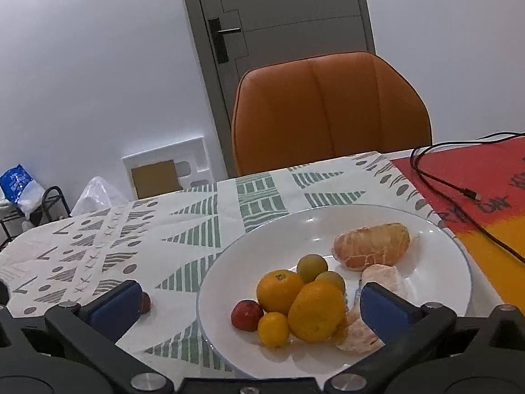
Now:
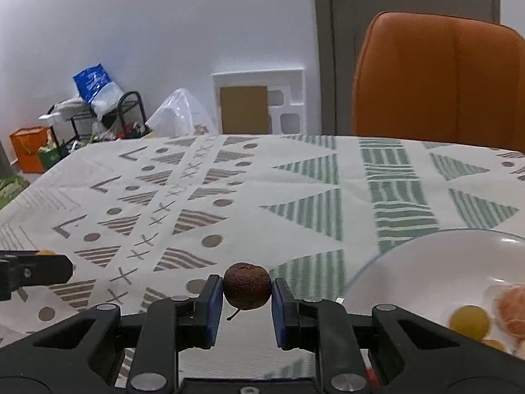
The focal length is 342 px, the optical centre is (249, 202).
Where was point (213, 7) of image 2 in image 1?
[113, 95]
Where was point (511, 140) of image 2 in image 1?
[381, 146]
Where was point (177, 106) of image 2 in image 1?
[95, 194]
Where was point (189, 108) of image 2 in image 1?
[106, 194]
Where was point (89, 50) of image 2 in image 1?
[8, 155]
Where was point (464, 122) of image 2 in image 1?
[338, 144]
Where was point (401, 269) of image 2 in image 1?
[253, 246]
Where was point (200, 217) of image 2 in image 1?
[119, 256]
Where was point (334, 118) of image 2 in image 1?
hidden
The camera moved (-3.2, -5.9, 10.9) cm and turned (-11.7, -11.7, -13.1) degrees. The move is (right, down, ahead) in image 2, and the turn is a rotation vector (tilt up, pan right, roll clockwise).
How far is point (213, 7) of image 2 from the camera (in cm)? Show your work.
Same point in image 1: (113, 95)
Lens distortion: too large to triangulate
Estimated depth ~ 146.5 cm
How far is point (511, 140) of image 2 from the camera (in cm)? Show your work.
Same point in image 1: (381, 146)
Lens distortion: too large to triangulate
Estimated depth ~ 55.2 cm
